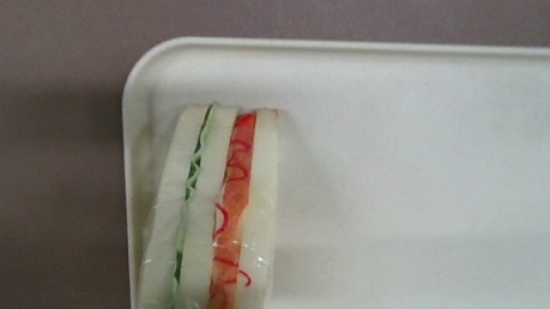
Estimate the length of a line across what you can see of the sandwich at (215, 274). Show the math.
Physical span ≈ 5.3 cm
Opposite edges: (142, 265), (271, 281)
Span in pixels = √((271 − 142)² + (281 − 265)²) = 130 px
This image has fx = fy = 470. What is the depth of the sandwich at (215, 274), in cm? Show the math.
Depth = focal length × physical span ÷ span in pixels = 470 × 5.3 ÷ 130 = 19.2 cm
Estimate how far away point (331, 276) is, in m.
0.257
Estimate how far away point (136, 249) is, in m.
0.252
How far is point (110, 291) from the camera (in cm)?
26.0
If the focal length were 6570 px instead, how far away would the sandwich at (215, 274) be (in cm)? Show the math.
Depth = focal length × physical span ÷ span in pixels = 6570 × 5.3 ÷ 130 = 267.9 cm
